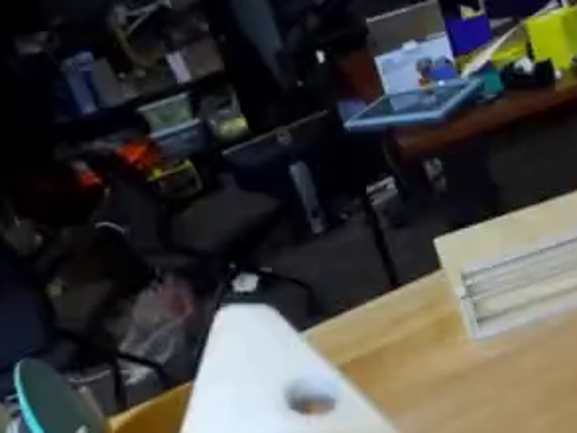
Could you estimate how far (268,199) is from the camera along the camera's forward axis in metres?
2.626

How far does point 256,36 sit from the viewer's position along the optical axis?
3.832 m

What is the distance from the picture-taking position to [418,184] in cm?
321.5

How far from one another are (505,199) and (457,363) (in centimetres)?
252.5

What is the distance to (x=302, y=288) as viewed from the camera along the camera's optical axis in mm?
2868

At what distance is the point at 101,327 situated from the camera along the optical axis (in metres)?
2.282

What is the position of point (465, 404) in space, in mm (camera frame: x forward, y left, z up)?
(512, -130, -138)

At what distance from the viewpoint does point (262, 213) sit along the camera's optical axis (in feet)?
8.417

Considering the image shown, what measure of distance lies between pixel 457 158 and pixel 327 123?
186.7 centimetres

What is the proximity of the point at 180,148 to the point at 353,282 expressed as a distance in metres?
1.403

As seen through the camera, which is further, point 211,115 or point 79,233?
point 211,115

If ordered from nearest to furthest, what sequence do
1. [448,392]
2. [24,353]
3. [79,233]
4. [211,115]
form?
1. [448,392]
2. [24,353]
3. [79,233]
4. [211,115]

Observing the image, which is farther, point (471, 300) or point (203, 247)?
point (203, 247)

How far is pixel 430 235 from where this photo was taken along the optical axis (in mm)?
2959

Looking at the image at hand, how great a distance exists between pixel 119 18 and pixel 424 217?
81.24 inches

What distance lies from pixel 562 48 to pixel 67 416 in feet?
4.811

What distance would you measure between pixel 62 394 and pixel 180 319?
7.994 feet

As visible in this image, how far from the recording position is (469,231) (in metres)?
0.653

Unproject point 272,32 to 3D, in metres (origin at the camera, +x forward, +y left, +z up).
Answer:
(3.823, 0.071, 0.964)

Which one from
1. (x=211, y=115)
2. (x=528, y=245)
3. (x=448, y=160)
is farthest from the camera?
(x=211, y=115)

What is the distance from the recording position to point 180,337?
2.919m

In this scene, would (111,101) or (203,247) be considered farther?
(111,101)

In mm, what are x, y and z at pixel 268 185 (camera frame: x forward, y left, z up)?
(3420, 82, 143)
